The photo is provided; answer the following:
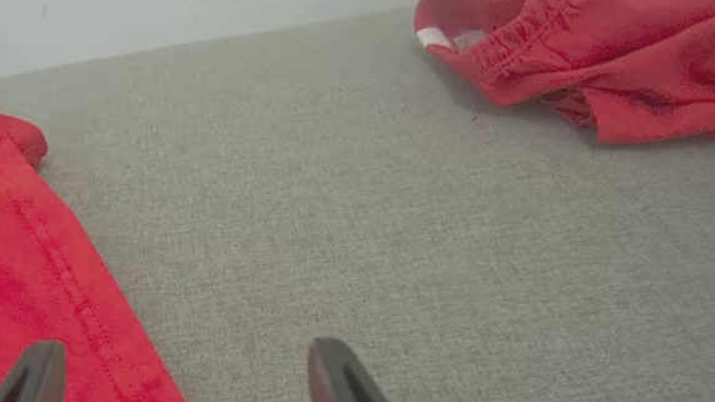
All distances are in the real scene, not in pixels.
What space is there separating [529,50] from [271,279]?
15.2 centimetres

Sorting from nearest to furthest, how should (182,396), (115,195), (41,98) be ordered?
(182,396) → (115,195) → (41,98)

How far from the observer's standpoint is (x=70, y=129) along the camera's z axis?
302 millimetres

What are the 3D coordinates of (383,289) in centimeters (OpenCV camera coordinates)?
(0.9, 2.9, 21.0)

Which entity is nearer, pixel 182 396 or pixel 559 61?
pixel 182 396

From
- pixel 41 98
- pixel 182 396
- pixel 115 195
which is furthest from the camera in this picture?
pixel 41 98

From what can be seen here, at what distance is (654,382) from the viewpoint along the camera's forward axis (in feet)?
0.617

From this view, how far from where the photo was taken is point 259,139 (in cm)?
28.8

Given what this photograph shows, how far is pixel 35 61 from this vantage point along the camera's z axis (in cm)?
55.6

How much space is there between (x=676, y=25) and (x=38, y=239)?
0.261 meters

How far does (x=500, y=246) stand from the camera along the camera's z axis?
232 millimetres

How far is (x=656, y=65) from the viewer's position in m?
0.284

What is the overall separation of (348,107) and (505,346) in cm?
15.5

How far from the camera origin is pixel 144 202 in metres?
0.245

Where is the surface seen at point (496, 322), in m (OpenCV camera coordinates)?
(0.043, 0.038, 0.203)

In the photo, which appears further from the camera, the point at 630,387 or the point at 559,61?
the point at 559,61

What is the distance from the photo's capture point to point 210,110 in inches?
12.45

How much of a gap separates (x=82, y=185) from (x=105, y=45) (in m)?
0.359

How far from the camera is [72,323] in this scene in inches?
7.09

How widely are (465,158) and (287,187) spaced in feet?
0.241

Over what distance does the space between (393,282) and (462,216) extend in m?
0.045

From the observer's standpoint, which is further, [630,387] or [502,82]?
[502,82]

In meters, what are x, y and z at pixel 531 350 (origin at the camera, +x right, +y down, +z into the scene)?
(0.051, 0.045, 0.195)
